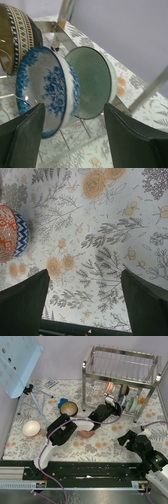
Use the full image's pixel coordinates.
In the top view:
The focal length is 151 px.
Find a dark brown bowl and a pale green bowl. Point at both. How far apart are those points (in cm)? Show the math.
Dark brown bowl: pixel (15, 35), depth ≈ 20.5 cm
Pale green bowl: pixel (91, 82), depth ≈ 22.1 cm
Difference in the image plane ≈ 12.3 cm
Depth difference = 22.1 - 20.5 = 1.6 cm
Total distance = √(difference in the image plane² + depth difference²) = √(12.3² + 1.6²) = 12.4 cm
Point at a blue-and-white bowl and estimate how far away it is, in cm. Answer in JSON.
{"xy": [47, 87], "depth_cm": 24.4}
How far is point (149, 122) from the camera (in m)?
0.347
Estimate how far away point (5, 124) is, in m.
0.090
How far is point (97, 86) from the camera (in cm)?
21.2
